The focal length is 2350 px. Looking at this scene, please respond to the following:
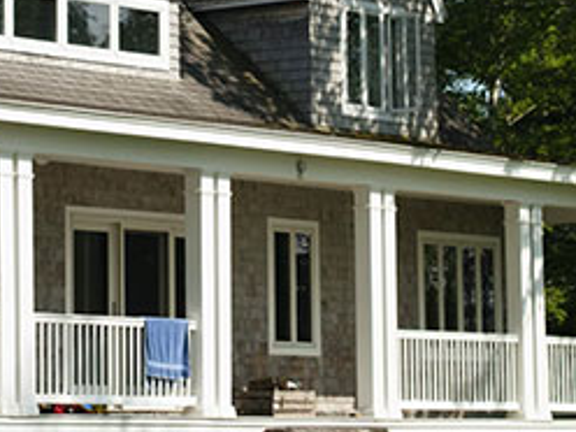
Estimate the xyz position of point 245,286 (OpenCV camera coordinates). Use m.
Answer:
(-0.56, 0.92, 30.67)

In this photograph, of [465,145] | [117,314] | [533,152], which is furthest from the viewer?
[533,152]

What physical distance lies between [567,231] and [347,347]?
16.2 metres

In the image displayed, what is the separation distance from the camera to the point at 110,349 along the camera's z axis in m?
25.5

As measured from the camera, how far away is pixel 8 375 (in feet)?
78.4

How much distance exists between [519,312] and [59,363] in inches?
286

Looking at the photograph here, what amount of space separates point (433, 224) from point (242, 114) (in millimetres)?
4551

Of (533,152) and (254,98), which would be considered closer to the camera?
(254,98)

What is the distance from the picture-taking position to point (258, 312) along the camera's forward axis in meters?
30.9

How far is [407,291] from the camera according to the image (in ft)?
110

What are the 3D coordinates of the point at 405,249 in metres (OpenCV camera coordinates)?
(1.66, 0.48, 33.44)

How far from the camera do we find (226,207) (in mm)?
26655

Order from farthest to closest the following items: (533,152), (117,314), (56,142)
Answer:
(533,152) > (117,314) > (56,142)

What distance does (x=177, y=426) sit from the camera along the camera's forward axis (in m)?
25.8

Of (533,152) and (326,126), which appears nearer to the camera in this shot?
(326,126)

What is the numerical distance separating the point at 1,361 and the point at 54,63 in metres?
5.74

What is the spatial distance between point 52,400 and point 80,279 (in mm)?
4386

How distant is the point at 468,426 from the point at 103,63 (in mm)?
6394

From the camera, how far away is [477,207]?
3484 centimetres

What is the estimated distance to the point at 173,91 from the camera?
1177 inches

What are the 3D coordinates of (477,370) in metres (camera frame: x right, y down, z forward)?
(2.41, 1.97, 30.10)

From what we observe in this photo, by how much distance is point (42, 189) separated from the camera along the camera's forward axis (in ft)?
92.0
